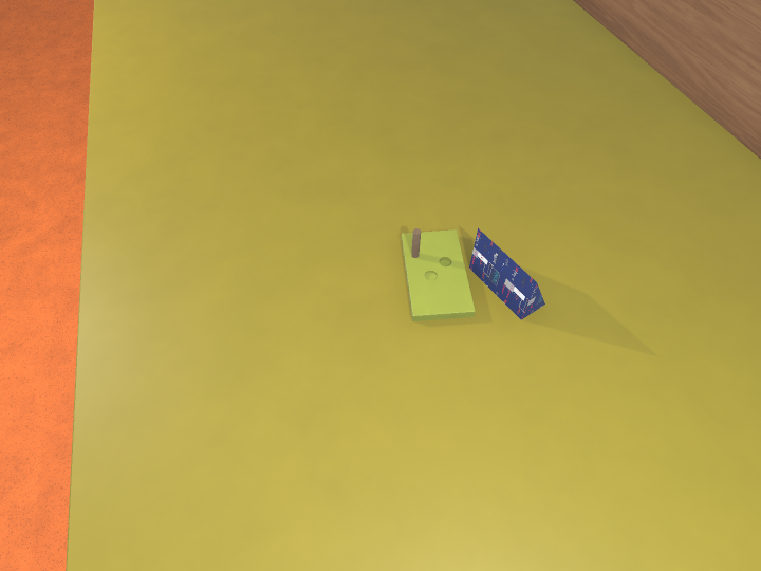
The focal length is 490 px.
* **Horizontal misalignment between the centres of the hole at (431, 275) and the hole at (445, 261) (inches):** 1
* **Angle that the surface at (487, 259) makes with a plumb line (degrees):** 0
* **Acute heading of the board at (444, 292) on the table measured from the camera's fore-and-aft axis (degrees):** 4
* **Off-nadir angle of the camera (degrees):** 36
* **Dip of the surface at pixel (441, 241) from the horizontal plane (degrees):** 0
